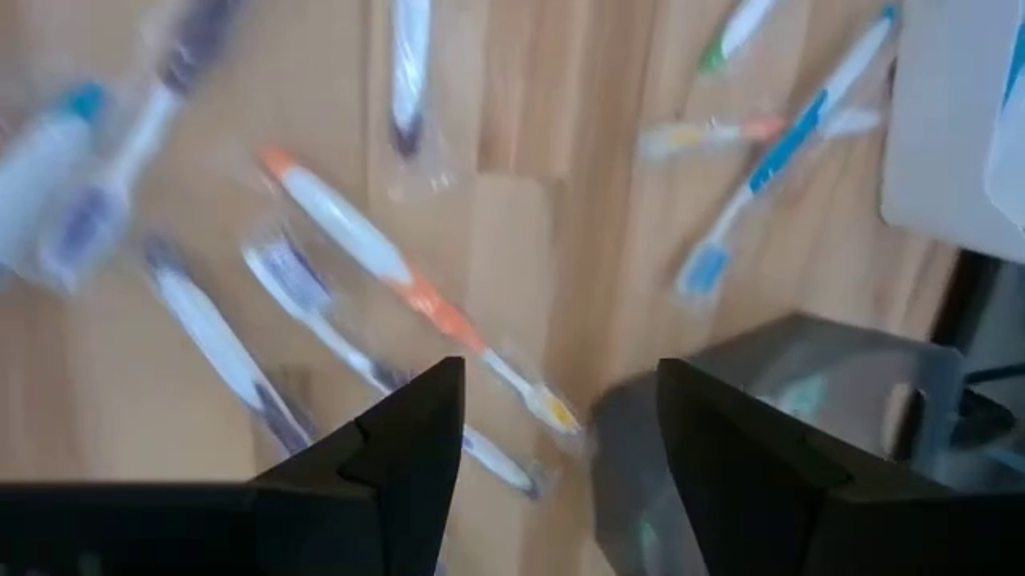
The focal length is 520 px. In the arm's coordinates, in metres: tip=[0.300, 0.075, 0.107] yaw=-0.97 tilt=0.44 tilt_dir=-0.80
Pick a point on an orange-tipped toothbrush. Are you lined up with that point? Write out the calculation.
Orange-tipped toothbrush: at (357, 237)
Where the gripper would land: (415, 260)
Error right in the picture: about -0.024 m
Error up in the picture: about 0.013 m
Picture right, in the arm's axes = (cos(yaw), sin(yaw)) = (cos(-0.97), sin(-0.97)) = (0.565, -0.825)
Picture up, in the arm's axes = (-sin(yaw), cos(yaw)) = (0.825, 0.565)
Move = error right * picture right + error up * picture up = -0.024 * (0.565, -0.825) + 0.013 * (0.825, 0.565) = (-0.003, 0.027) m
New position = tip + move = (0.300, 0.075) + (-0.003, 0.027) = (0.297, 0.102) m
Distance to move = sqrt((-0.003)^2 + 0.027^2) = 0.027 m
Lined up (within 0.02 m)? 0.027 >= 0.02, so no
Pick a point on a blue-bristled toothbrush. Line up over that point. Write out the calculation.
Blue-bristled toothbrush: at (699, 279)
Where the gripper would land: (415, 260)
Error right in the picture: about 0.147 m
Error up in the picture: about -0.022 m
Picture right, in the arm's axes = (cos(yaw), sin(yaw)) = (cos(-0.97), sin(-0.97)) = (0.565, -0.825)
Picture up, in the arm's axes = (-sin(yaw), cos(yaw)) = (0.825, 0.565)
Move = error right * picture right + error up * picture up = 0.147 * (0.565, -0.825) + (-0.022) * (0.825, 0.565) = (0.065, -0.134) m
New position = tip + move = (0.300, 0.075) + (0.065, -0.134) = (0.365, -0.059) m
Distance to move = sqrt(0.065^2 + (-0.134)^2) = 0.149 m
Lined up before the move (within 0.02 m)? 0.149 >= 0.02, so no
